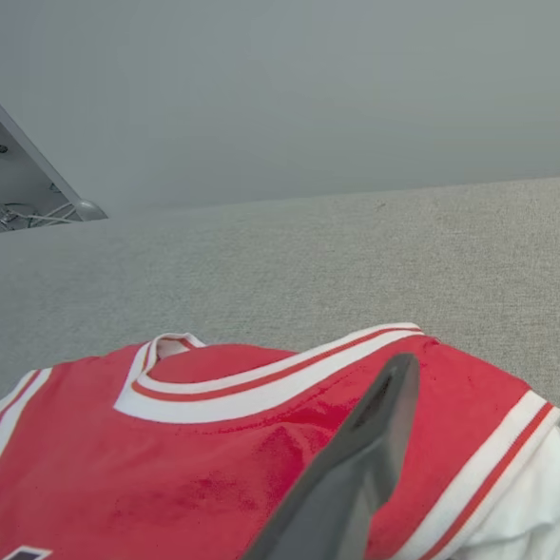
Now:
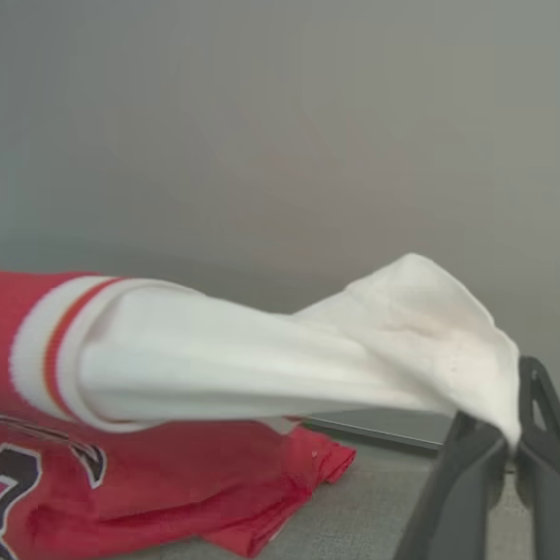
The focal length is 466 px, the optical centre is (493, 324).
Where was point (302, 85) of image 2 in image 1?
out of view
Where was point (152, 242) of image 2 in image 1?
[340, 98]
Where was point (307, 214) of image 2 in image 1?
[447, 41]
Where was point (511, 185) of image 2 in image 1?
out of view
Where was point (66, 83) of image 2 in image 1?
out of view
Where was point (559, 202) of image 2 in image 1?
out of view
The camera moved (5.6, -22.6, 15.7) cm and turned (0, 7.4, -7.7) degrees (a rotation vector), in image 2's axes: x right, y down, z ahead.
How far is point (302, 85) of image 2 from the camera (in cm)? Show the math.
Match in image 1: out of view, so can't triangulate
Depth ≈ 24.6 cm
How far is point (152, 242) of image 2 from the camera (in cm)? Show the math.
Match in image 1: (340, 98)
Lens distortion: too large to triangulate
Depth ≈ 35.7 cm
